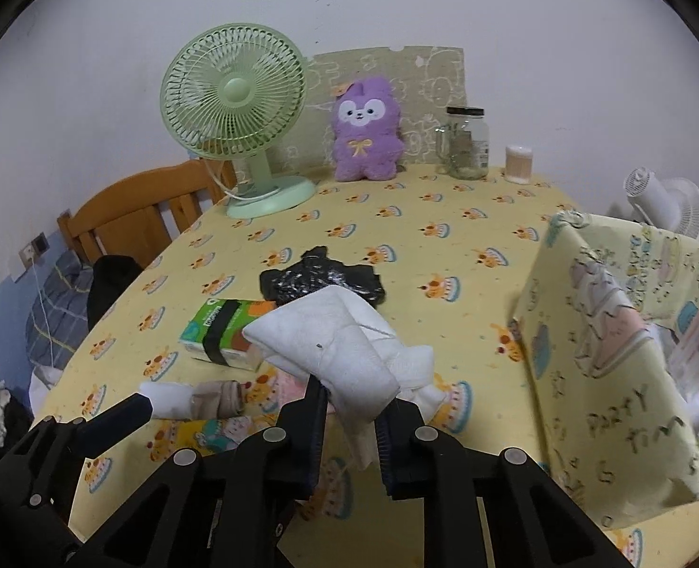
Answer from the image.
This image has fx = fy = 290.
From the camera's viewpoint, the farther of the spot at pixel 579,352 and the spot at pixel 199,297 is the spot at pixel 199,297.
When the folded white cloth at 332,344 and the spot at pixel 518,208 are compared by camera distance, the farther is the spot at pixel 518,208.
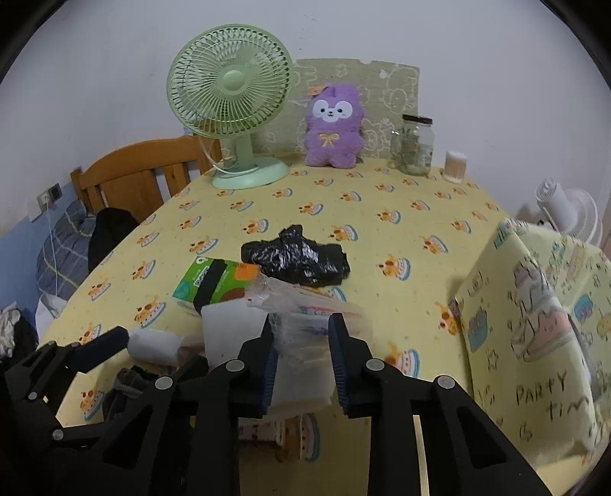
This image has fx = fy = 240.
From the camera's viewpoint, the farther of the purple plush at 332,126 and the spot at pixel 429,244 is the purple plush at 332,126.
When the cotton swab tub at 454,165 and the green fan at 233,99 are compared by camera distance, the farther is the cotton swab tub.
